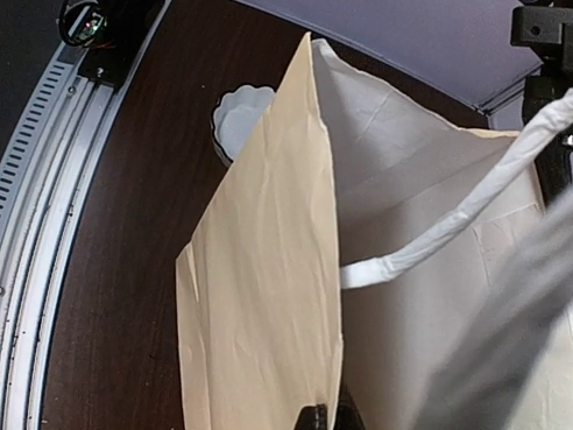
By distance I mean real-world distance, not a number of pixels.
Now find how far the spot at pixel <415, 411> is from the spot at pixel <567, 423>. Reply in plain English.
The real-world distance between the spot at pixel <567, 423> and the spot at pixel <415, 411> is approximately 0.088 m.

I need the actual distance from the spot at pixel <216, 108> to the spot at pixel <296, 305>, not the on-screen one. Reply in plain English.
The segment joining the spot at pixel <216, 108> and the spot at pixel <296, 305> has a length of 0.432 m.

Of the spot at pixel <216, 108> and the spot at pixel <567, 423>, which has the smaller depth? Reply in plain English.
Of the spot at pixel <216, 108> and the spot at pixel <567, 423>, the shallower in depth is the spot at pixel <567, 423>.

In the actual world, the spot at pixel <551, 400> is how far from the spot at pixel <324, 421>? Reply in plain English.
The spot at pixel <324, 421> lies at a distance from the spot at pixel <551, 400> of about 0.129 m.

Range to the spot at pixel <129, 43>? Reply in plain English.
Seen from the camera, the spot at pixel <129, 43> lies at a depth of 0.510 m.

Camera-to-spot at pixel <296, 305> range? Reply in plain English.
The scene depth at the spot at pixel <296, 305> is 0.105 m.

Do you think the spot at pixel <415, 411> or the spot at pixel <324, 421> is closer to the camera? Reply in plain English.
Of the spot at pixel <415, 411> and the spot at pixel <324, 421>, nearest the camera position is the spot at pixel <324, 421>.

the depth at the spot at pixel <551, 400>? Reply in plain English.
The distance from the camera to the spot at pixel <551, 400> is 0.137 m.

